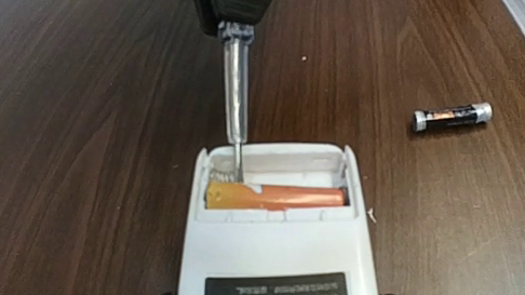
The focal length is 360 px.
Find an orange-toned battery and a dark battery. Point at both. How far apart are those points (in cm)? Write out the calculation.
Orange-toned battery: at (224, 196), depth ≈ 11.0 cm
Dark battery: at (478, 114), depth ≈ 16.2 cm
Difference in the image plane ≈ 12.0 cm
Depth difference = 16.2 - 11.0 = 5.2 cm
Distance = √(difference in the image plane² + depth difference²) = √(12.0² + 5.2²) = 13.1 cm
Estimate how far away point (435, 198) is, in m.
0.146
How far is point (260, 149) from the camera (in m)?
0.126
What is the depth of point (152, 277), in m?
0.142
